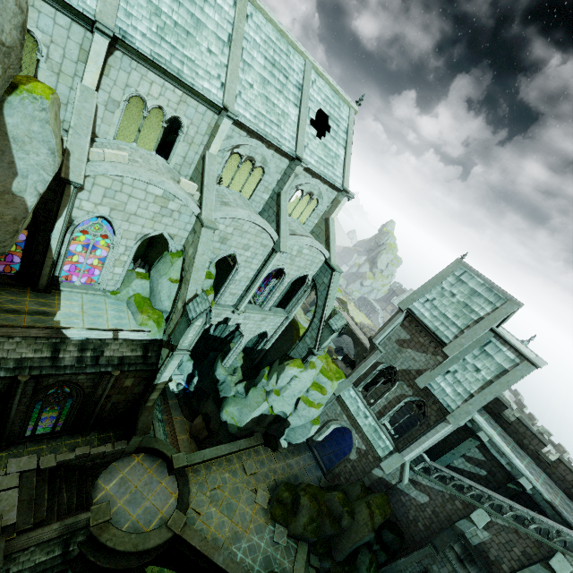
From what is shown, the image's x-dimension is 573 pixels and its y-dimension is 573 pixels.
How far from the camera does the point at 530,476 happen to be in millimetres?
19625

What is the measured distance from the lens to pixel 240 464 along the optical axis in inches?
892

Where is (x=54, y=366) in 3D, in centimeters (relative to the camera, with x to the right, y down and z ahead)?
(-1072, 370, 1322)

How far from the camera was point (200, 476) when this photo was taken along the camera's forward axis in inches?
800

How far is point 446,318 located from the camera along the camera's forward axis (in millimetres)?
22062

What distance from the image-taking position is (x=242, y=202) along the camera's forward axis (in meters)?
18.8

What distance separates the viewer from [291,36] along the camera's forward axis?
761 inches

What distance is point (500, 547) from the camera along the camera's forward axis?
1831cm

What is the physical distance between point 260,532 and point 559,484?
2201 cm

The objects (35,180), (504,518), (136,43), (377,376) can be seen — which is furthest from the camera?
(377,376)

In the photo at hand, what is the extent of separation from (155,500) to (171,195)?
60.3 ft

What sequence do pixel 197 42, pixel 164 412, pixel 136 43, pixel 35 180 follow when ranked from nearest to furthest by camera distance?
pixel 35 180 → pixel 136 43 → pixel 197 42 → pixel 164 412

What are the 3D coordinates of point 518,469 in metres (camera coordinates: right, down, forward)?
(16.05, 12.65, 19.80)

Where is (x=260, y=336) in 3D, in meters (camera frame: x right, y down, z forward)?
(-2.63, 4.95, 28.56)

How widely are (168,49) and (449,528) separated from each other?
33444 millimetres

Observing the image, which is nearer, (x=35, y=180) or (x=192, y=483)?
(x=35, y=180)

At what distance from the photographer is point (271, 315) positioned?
25016 mm

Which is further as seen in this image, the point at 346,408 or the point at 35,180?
the point at 346,408

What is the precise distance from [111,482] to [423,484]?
2178cm

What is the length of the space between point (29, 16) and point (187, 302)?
12704mm

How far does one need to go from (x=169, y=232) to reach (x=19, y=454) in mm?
13828

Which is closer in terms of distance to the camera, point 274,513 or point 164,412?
point 274,513

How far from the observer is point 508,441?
22500 millimetres
